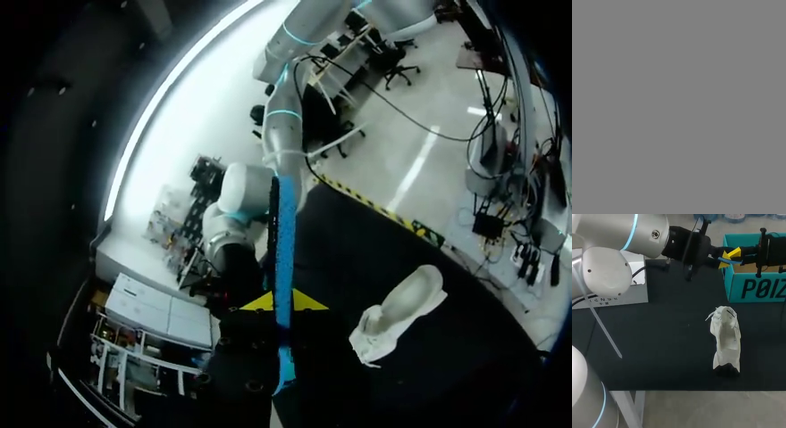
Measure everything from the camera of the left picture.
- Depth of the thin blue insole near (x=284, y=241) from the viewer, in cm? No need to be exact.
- 8 cm, roughly.
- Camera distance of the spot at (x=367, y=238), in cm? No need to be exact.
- 53 cm, roughly.
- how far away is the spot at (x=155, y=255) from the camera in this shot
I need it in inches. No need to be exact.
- That's 120 in.
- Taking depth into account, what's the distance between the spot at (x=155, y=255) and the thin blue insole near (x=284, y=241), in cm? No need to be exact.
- 399 cm
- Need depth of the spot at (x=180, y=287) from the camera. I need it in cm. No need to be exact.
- I'd say 294 cm.
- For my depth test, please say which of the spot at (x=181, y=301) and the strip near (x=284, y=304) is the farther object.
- That would be the spot at (x=181, y=301).
